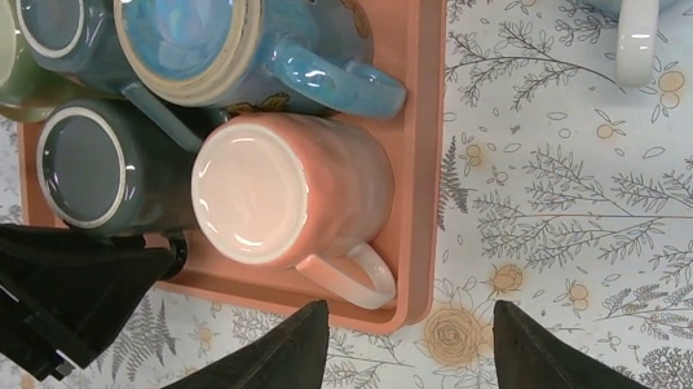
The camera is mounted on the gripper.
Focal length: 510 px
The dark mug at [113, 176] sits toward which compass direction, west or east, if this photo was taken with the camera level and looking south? east
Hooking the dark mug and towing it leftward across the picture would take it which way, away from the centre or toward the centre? away from the centre
